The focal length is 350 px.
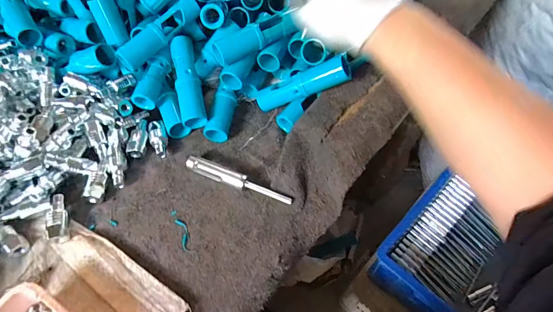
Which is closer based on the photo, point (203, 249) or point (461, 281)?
point (203, 249)

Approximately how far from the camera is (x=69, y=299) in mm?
343

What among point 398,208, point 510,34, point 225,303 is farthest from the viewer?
point 398,208

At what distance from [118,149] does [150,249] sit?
0.131 m

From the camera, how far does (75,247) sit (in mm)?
368

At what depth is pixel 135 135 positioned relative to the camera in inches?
17.10

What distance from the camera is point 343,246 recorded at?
2.808 feet

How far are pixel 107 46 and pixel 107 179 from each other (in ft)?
0.571

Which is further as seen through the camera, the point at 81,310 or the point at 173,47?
the point at 173,47

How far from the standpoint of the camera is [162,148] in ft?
1.382

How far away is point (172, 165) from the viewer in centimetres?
42.5

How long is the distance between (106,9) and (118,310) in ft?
1.157

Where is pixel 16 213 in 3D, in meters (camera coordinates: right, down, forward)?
(-0.278, 0.061, 0.373)

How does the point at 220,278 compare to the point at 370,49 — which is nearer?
the point at 370,49

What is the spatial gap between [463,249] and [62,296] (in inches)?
25.18

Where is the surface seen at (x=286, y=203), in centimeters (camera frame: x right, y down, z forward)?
(1.1, 5.2, 38.0)

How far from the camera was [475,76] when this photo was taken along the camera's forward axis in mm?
276

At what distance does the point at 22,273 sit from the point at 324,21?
391 millimetres

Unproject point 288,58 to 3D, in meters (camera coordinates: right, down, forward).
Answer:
(0.016, -0.131, 0.469)

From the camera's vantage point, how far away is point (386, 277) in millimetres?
610

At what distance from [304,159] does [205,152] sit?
125 mm

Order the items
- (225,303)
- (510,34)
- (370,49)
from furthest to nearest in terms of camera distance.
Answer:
(510,34) > (225,303) > (370,49)

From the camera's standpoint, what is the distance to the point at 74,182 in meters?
0.417
